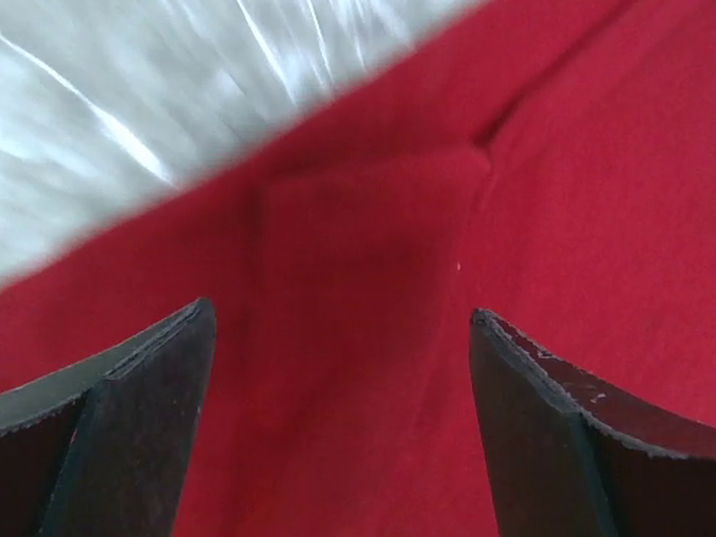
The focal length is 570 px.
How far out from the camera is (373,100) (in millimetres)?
216

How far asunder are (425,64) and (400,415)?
14.1 centimetres

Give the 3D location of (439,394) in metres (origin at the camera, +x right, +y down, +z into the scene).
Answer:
(0.034, 0.052, 0.235)

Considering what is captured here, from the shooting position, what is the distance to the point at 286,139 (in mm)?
207

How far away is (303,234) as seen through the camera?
209 mm

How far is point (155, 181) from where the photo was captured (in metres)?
0.197

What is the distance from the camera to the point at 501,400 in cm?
11.7

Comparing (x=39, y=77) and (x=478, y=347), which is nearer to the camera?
(x=478, y=347)

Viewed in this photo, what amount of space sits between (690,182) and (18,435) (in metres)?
0.302

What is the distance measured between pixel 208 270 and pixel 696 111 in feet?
0.816

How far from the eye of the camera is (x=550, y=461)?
0.284 ft

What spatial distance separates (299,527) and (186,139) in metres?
0.150

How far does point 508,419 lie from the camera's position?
11.1cm

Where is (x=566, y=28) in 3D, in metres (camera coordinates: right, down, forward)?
(0.093, -0.107, 0.245)

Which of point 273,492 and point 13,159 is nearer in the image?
point 13,159

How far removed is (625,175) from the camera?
0.263 metres

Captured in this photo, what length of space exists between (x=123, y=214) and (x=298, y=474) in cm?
11.4

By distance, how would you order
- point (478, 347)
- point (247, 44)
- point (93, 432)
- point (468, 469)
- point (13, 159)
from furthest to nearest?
point (468, 469) > point (247, 44) > point (13, 159) > point (478, 347) > point (93, 432)

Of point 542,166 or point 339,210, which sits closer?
point 339,210

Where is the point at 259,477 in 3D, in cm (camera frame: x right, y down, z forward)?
(-3.6, 7.6, 20.8)

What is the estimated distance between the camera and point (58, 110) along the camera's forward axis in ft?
0.611

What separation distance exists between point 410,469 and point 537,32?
0.632 feet

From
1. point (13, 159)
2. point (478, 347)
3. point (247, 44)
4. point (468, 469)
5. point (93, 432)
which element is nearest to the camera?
point (93, 432)
